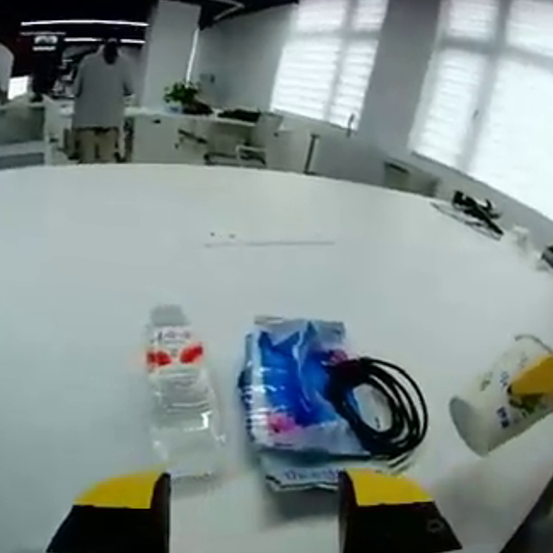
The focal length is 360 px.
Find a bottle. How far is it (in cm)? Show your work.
Position in the image: (186, 424)
Edges: (152, 396), (212, 384)
Span in the image = sqrt((212 - 152)**2 + (396 - 384)**2) = 61 px
Real span ~ 4.6 cm
Distance from the camera = focal length * real span / span in the image = 360 * 4.6 / 61 = 27.1 cm
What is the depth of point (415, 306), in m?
0.55
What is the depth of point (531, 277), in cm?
96.2
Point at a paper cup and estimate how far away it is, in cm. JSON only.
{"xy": [487, 415], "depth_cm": 20.3}
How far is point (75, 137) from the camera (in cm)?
242.5
